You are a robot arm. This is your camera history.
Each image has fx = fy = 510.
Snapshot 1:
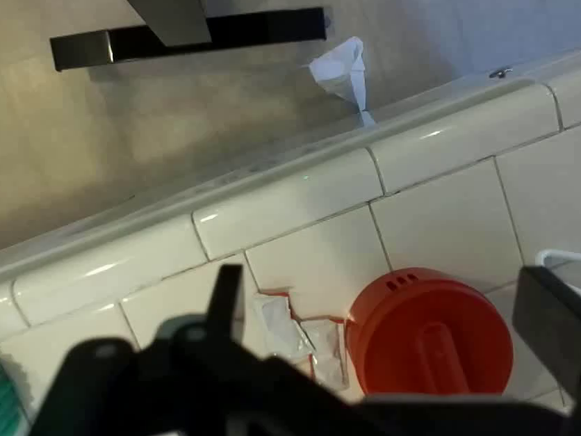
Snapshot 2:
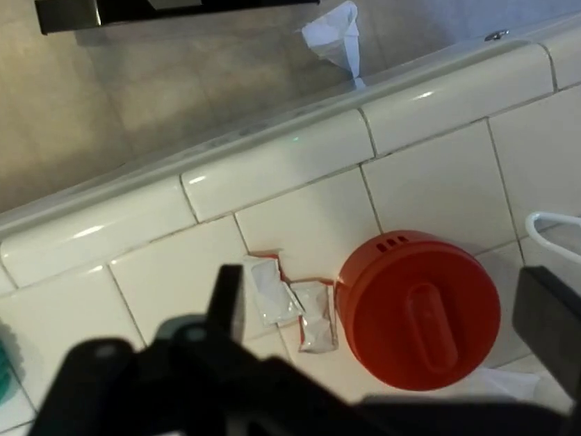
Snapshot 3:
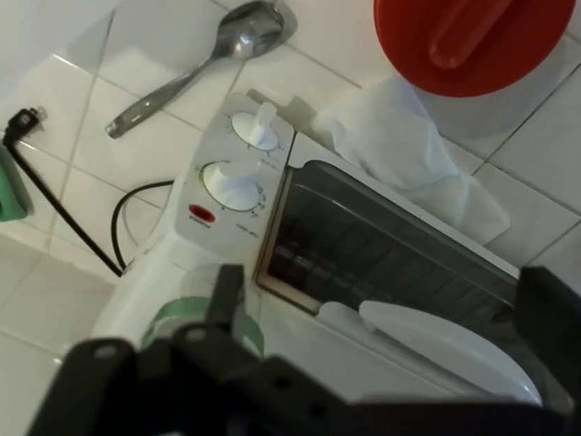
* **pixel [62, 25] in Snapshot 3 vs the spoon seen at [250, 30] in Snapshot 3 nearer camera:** Pixel [62, 25] in Snapshot 3.
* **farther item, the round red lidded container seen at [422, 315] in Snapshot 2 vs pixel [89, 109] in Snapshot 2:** Pixel [89, 109] in Snapshot 2.
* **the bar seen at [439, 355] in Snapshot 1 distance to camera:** 373 mm.
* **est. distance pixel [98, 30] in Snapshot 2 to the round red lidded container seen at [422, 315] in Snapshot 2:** 1124 mm.
